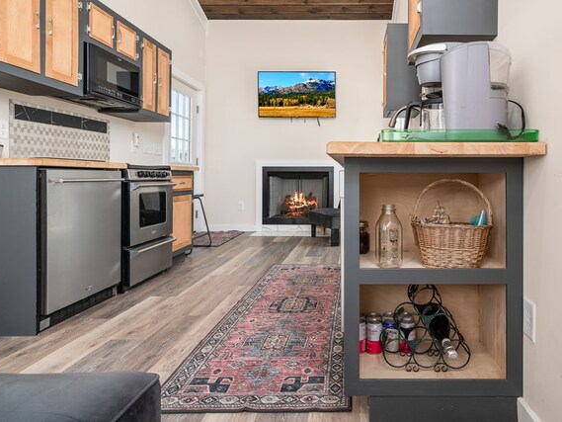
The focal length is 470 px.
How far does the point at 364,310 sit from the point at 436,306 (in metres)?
0.28

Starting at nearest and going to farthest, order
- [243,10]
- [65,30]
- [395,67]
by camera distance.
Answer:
[65,30]
[395,67]
[243,10]

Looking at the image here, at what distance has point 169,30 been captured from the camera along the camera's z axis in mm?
5438

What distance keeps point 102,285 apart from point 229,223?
4.09 metres

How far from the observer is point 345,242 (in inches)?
58.5

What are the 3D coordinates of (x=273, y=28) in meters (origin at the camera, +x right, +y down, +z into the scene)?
(-0.11, -2.66, 6.86)

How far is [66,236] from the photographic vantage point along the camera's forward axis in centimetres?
253

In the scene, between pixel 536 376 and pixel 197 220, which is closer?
pixel 536 376

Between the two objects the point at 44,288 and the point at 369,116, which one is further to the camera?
the point at 369,116

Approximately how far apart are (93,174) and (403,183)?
1.85 m

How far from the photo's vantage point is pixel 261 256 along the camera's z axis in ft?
15.7

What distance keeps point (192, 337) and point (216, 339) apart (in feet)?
0.44

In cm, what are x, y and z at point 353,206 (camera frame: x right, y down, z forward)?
(23, -2, 149)

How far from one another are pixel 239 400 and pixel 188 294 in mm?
1641

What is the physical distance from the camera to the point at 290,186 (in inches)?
275

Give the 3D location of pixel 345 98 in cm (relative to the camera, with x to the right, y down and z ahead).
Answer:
(92, -161, 675)

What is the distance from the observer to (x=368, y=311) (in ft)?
6.15

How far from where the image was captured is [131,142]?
4.58m

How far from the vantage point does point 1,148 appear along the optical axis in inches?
99.7

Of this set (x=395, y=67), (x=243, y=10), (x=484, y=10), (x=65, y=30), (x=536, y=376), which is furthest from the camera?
(x=243, y=10)

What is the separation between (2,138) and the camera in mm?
2836

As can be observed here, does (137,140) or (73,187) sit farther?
(137,140)

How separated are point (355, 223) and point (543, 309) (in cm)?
59
